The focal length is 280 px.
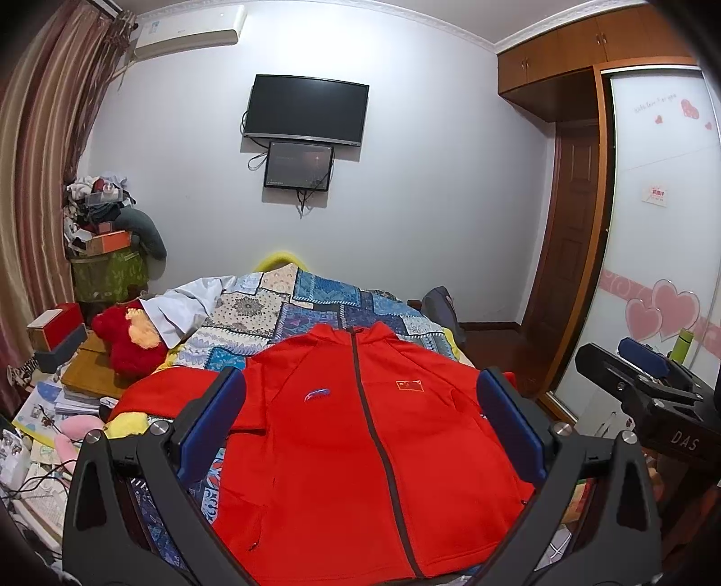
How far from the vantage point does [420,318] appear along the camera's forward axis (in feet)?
3.189

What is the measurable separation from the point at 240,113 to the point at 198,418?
6.250 ft

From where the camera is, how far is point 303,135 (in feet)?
4.852

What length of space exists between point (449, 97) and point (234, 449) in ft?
7.455

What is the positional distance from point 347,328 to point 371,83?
5.454ft

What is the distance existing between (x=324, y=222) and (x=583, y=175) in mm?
2109

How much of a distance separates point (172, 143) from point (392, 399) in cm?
196.4

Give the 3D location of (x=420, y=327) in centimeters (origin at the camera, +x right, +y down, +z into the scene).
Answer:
(19.7, 12.3, 91.0)

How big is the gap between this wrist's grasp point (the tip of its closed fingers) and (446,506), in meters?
0.277

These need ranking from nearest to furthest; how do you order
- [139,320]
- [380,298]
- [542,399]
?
1. [139,320]
2. [380,298]
3. [542,399]

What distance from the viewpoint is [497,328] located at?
236.6 centimetres

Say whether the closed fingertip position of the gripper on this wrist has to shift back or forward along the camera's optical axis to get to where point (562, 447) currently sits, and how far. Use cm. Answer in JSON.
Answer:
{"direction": "back", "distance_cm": 7.5}

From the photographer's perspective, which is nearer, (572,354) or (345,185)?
(572,354)

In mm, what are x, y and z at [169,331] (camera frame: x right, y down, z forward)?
(-562, 121, 662)

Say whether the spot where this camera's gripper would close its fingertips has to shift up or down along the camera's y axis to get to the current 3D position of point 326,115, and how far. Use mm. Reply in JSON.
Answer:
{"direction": "up", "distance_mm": 1118}

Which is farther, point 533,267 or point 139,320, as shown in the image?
point 533,267

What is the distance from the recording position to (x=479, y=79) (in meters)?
1.583

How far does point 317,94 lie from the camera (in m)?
1.401

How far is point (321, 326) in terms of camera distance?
2.454 feet

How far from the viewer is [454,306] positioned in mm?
2191

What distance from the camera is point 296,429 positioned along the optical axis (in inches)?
18.52

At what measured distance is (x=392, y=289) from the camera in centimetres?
202.3

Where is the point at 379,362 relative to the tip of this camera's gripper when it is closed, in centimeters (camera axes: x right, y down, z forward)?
(4.5, 14.2, 52.9)

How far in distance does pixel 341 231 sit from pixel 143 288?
1.483 m

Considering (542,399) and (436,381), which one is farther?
(542,399)

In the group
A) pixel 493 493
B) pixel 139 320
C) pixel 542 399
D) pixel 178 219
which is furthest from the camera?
pixel 178 219

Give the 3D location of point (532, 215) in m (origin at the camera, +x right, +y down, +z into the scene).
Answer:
(1.535, -0.668, 2.081)
